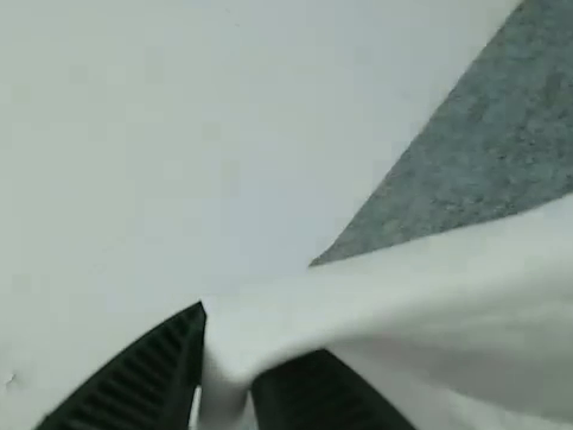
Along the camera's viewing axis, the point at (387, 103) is 43.3 centimeters out.
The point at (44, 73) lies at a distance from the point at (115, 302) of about 19.9 centimeters.
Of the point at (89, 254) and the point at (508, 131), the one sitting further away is the point at (89, 254).
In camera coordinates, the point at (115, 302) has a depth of 46.3 centimeters.
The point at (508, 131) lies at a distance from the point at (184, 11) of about 24.1 centimeters.
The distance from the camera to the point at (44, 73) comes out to 37.9 centimeters.
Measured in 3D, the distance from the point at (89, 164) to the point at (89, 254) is 7.9 centimeters.
